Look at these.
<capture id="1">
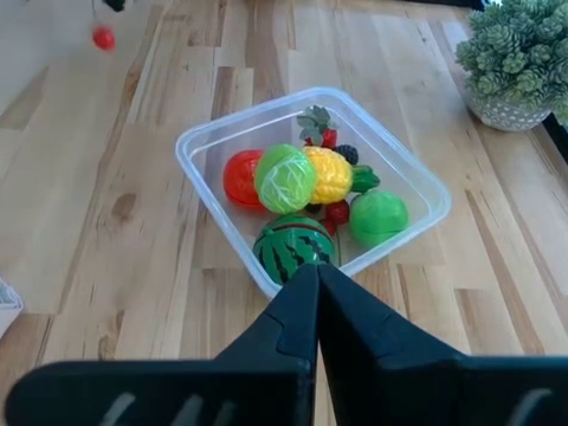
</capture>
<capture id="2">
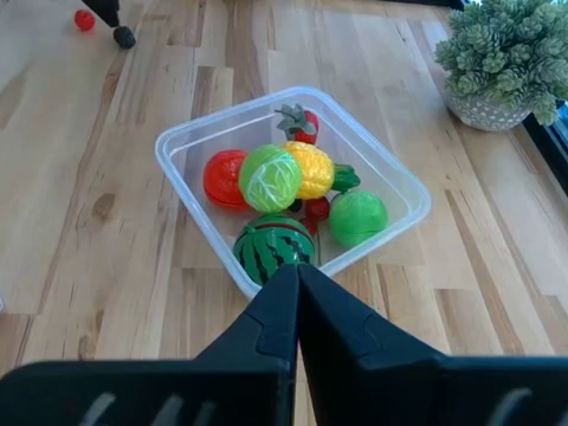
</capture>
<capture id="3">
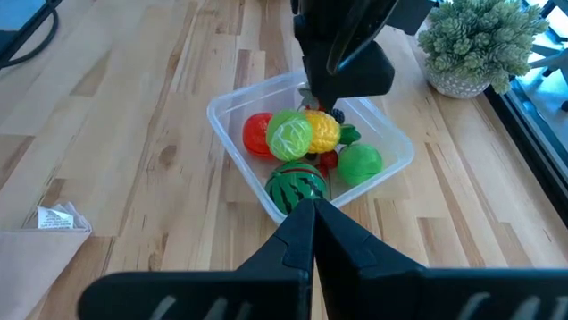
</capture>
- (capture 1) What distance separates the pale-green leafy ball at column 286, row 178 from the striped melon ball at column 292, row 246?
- 51 mm
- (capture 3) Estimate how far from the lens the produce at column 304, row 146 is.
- 294 mm
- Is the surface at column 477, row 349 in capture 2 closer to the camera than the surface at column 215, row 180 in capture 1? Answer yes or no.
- yes
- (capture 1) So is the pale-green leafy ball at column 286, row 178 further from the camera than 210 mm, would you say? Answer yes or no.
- yes
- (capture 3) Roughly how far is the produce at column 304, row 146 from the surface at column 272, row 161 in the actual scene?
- 80 mm
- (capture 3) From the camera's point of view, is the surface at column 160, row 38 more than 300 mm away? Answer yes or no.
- yes
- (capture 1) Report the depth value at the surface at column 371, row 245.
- 335 mm
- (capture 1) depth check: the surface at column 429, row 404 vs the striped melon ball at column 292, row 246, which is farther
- the striped melon ball at column 292, row 246
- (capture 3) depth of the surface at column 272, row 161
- 364 mm
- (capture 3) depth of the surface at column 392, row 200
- 356 mm
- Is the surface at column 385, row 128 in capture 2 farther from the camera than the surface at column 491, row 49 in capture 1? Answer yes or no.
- yes
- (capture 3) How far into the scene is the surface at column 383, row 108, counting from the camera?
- 458 mm
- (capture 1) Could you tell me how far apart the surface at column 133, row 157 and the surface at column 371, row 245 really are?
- 256 mm
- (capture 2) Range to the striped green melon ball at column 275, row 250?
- 272 mm
